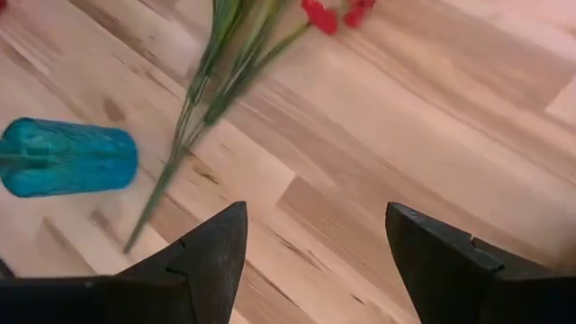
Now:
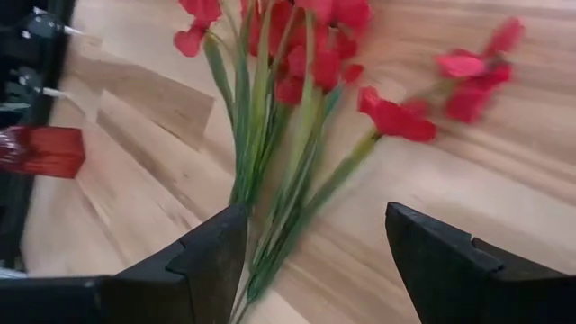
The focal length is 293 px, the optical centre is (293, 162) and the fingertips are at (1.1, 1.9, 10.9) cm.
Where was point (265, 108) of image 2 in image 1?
out of view
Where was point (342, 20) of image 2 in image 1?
out of view
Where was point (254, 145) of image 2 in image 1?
[227, 18]
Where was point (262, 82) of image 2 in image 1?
out of view
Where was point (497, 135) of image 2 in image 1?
[364, 36]
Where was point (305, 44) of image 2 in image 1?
out of view
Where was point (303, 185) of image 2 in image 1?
[256, 51]
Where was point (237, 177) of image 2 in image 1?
[206, 45]
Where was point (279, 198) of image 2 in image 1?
[239, 57]
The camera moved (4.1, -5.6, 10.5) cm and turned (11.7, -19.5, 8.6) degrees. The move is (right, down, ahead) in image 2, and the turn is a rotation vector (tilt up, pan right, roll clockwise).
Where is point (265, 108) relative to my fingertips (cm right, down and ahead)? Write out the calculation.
Match in image 1: out of view, so can't triangulate
Depth by eye ≈ 17.1 cm
Right of the camera = (x - centre x) · depth / focal length = (265 - 293) · 17.1 / 293 = -1.6 cm
Down from the camera = (y - centre y) · depth / focal length = (108 - 162) · 17.1 / 293 = -3.2 cm
Offset = (right, down, depth) - fingertips = (-1.6, -3.2, 17.1) - (1.1, 1.9, 10.9) = (-2.7, -5.1, 6.2) cm
Between the fingers? no
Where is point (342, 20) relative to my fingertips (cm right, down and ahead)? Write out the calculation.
Match in image 1: out of view, so can't triangulate
Depth by eye ≈ 14.5 cm
Right of the camera = (x - centre x) · depth / focal length = (342 - 293) · 14.5 / 293 = 2.4 cm
Down from the camera = (y - centre y) · depth / focal length = (20 - 162) · 14.5 / 293 = -7.0 cm
Offset = (right, down, depth) - fingertips = (2.4, -7.0, 14.5) - (1.1, 1.9, 10.9) = (1.3, -8.9, 3.6) cm
Between the fingers? no
